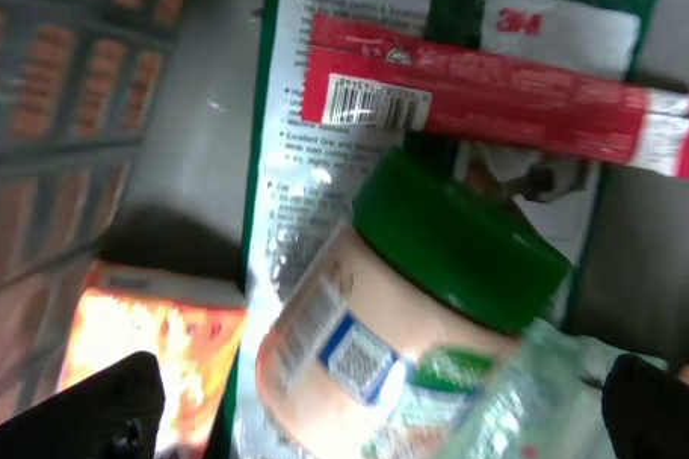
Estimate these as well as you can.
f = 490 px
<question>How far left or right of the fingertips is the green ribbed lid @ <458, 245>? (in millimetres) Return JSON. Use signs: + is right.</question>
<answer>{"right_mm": 20}</answer>
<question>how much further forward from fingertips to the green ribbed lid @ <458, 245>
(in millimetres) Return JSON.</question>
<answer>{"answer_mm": 35}</answer>
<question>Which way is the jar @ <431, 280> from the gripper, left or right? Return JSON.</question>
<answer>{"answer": "right"}</answer>
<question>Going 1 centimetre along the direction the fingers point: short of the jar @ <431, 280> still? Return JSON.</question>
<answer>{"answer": true}</answer>
